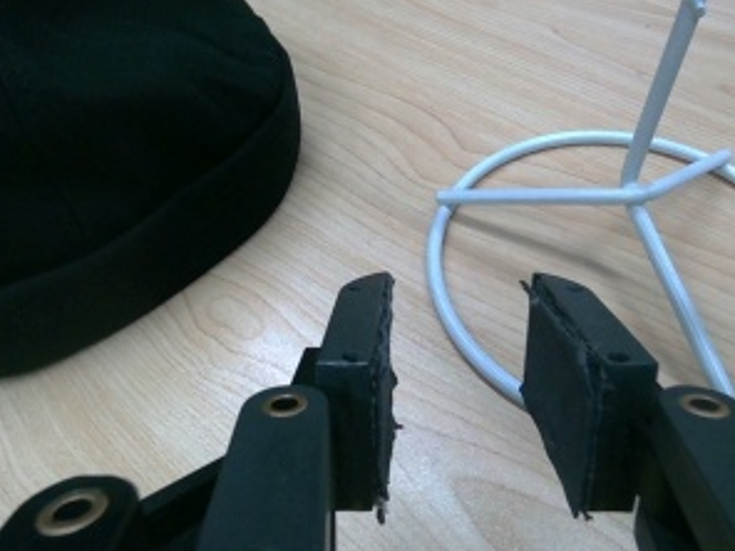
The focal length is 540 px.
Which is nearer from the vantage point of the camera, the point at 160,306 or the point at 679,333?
the point at 679,333

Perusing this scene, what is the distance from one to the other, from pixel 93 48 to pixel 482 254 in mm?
143

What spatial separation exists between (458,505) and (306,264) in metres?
0.10

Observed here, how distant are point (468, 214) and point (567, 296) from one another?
0.12 meters

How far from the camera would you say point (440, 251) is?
0.19 m

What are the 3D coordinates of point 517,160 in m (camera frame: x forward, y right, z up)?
(0.222, 0.063, 0.048)

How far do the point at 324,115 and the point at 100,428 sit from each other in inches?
6.37

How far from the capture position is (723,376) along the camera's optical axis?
141mm

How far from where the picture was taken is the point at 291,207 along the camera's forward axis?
22.2 centimetres

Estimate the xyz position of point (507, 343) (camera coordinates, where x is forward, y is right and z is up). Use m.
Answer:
(0.170, 0.045, -0.022)

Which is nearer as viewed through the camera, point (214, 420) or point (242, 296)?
point (214, 420)

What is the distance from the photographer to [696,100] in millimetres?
232

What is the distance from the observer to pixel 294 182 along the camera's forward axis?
23.1 centimetres

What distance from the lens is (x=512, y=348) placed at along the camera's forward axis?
168 millimetres

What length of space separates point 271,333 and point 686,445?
0.14 metres

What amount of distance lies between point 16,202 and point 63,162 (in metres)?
0.02

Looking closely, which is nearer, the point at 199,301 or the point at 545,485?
the point at 545,485

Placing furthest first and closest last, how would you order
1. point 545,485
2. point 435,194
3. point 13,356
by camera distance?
point 435,194 > point 13,356 > point 545,485

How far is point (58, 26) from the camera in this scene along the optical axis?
175mm

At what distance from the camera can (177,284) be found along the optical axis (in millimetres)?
201

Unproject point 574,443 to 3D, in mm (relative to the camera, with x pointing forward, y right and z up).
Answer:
(77, 31, -25)

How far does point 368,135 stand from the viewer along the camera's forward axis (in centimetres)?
24.4

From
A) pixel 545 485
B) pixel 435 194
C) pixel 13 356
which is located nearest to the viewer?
pixel 545 485
